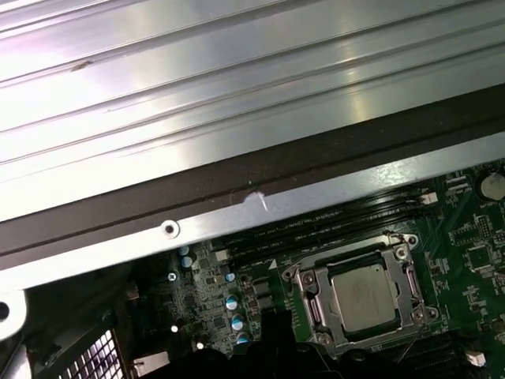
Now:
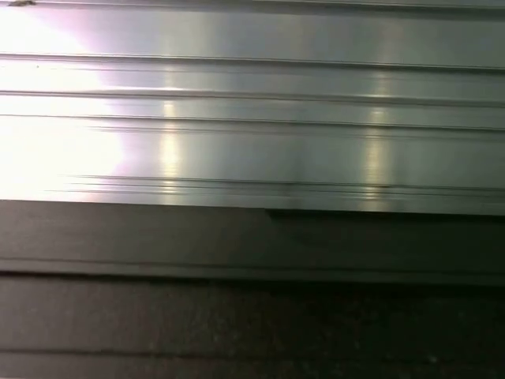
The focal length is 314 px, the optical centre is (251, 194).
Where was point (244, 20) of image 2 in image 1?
[258, 26]
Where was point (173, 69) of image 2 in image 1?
[213, 80]
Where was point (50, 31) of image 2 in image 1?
[108, 81]
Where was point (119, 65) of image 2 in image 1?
[170, 90]
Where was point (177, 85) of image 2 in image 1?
[220, 92]
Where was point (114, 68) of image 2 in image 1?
[167, 93]
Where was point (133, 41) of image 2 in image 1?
[176, 68]
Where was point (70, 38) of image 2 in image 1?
[126, 80]
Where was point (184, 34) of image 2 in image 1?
[214, 50]
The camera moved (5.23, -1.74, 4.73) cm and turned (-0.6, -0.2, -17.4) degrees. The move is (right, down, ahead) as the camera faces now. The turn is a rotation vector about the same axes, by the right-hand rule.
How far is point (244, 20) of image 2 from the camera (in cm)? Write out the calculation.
Match in image 1: (258, 26)
Lens distortion: small
With the camera's turn undone = (258, 26) rotated by (0.6, 0.2, 17.4) degrees = (310, 32)
Disparity in x = 310 - 244 = 66 px
Pixels from centre = 310 - 251 = 59 px
Depth = (focal length · move right - pixels from centre · move ahead) / disparity = (314 · 5.23 - 59 · 4.73) / 66 = (1642.22 - 279.07) / 66 = 1363.15 / 66 = 20.7 cm
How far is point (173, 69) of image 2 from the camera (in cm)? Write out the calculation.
Match in image 1: (213, 80)
Lens distortion: small
With the camera's turn undone = (213, 80) rotated by (0.6, 0.2, 17.4) degrees = (250, 70)
Disparity in x = 250 - 173 = 77 px
Pixels from centre = 250 - 251 = -1 px
Depth = (focal length · move right - pixels from centre · move ahead) / disparity = (314 · 5.23 - (-1) · 4.73) / 77 = (1642.22 - (-4.73)) / 77 = 1646.95 / 77 = 21.4 cm
